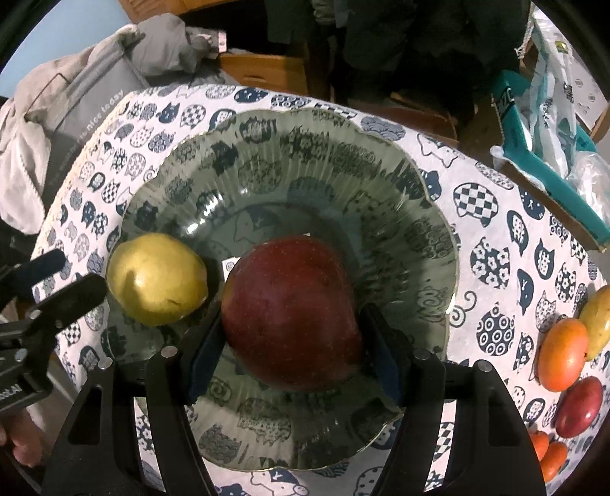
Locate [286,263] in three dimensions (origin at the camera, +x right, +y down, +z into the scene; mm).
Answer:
(-3, 6, 90)

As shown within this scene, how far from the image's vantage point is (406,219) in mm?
134

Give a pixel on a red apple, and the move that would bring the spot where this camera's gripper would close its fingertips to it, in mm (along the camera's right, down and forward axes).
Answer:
(292,310), offset (-2, -15, -50)

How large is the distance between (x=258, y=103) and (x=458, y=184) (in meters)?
0.20

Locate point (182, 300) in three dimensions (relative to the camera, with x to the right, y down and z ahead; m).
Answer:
(-0.076, 0.036, 0.143)

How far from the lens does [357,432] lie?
0.361ft

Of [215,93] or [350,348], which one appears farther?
[215,93]

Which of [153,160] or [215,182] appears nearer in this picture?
[215,182]

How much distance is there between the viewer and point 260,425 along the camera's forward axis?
0.14 m

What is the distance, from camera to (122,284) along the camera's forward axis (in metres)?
0.13

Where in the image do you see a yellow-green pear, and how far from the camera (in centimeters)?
(157, 279), 13.3 centimeters

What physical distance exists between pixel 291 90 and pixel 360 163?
58.9cm

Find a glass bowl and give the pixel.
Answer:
[266,153]

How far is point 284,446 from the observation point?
12.5 centimetres

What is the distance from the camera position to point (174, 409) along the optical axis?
46 millimetres

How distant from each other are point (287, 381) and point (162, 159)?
0.873 feet

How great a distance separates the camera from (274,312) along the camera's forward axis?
0.264 feet

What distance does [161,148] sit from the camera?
9.30 inches

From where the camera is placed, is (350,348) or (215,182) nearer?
(350,348)

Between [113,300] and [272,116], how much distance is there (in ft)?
0.70
